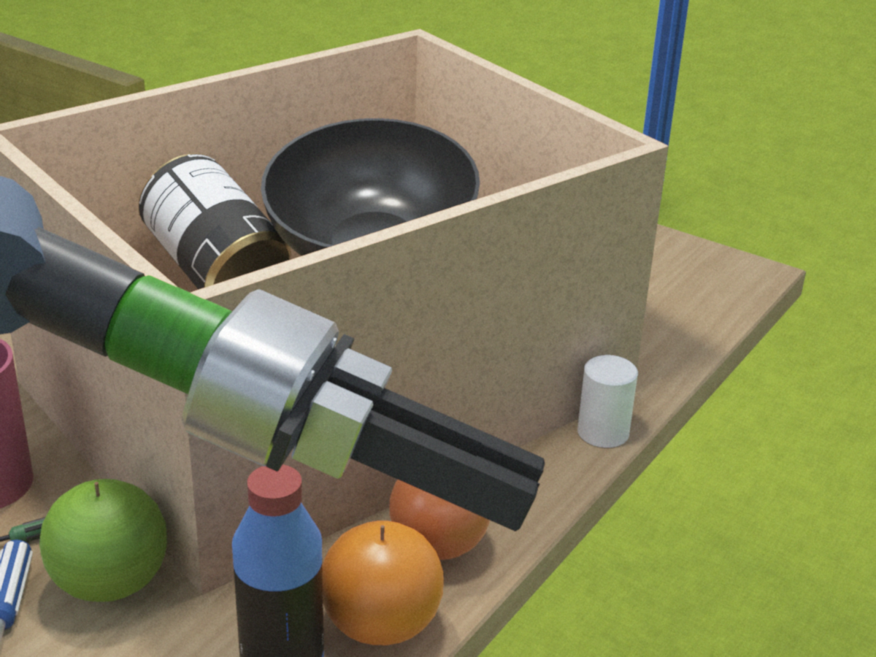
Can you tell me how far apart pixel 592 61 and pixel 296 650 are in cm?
327.4

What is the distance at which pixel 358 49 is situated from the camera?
42.95 inches

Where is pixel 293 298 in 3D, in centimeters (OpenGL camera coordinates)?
(-8.7, 1.8, -77.8)

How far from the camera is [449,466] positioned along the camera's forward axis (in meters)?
0.559

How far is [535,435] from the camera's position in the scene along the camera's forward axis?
99.8cm

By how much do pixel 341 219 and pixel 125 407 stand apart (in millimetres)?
246

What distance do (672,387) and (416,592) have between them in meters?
0.372

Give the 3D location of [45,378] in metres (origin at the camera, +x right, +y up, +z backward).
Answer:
(-0.298, -0.038, -0.977)

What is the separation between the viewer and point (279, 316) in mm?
573

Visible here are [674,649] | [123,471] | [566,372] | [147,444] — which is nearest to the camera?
[147,444]

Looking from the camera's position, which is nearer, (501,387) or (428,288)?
(428,288)

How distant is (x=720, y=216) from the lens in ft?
9.827

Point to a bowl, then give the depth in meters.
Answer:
(363,180), 1.024 meters

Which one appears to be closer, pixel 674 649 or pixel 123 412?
pixel 123 412

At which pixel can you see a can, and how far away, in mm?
[208,222], 940 mm

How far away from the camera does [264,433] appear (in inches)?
21.58

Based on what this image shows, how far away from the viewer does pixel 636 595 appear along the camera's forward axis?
1.923 meters

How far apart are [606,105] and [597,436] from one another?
105.22 inches

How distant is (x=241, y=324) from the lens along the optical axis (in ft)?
1.824
